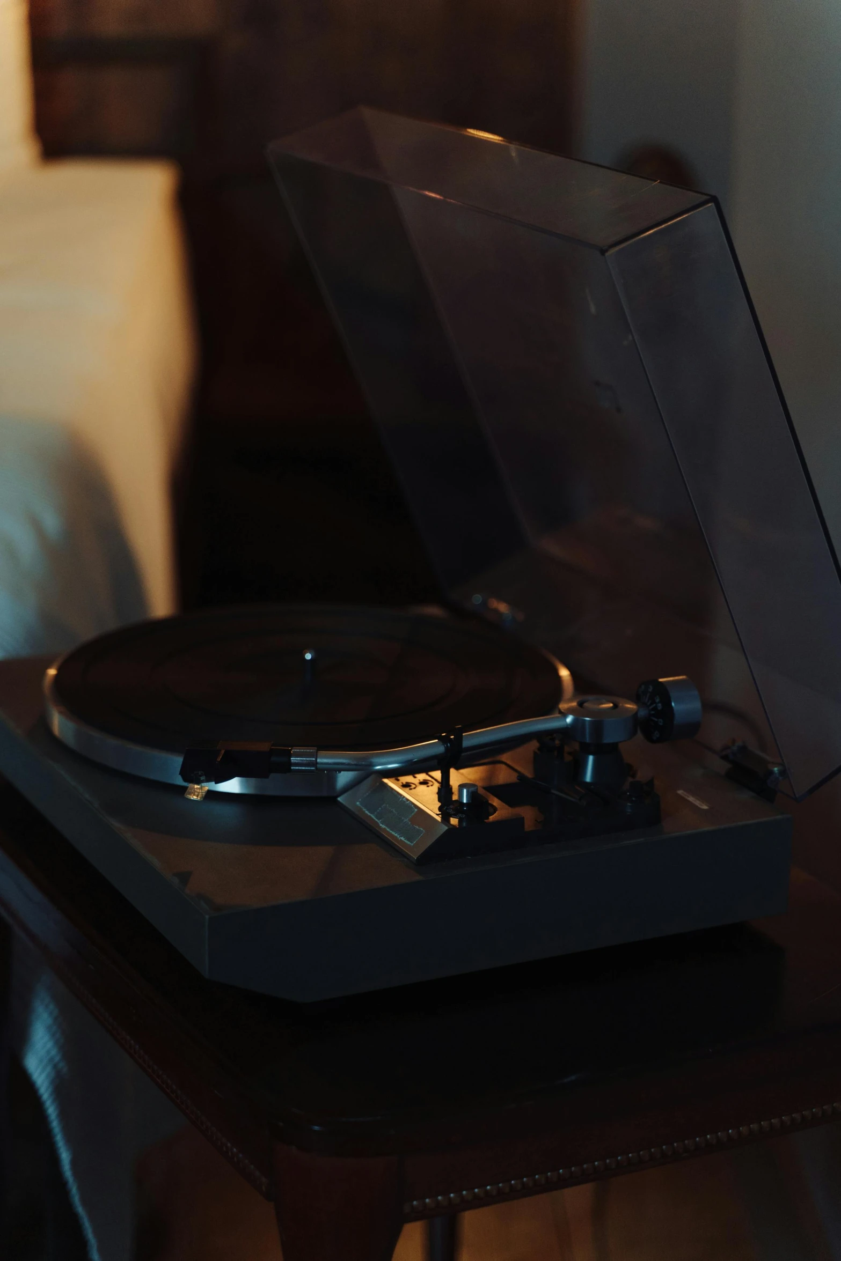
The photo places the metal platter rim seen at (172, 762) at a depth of 109 cm.
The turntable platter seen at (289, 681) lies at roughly 125 cm from the camera.
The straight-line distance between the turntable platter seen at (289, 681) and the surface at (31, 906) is 21 cm.
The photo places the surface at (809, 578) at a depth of 109 cm.
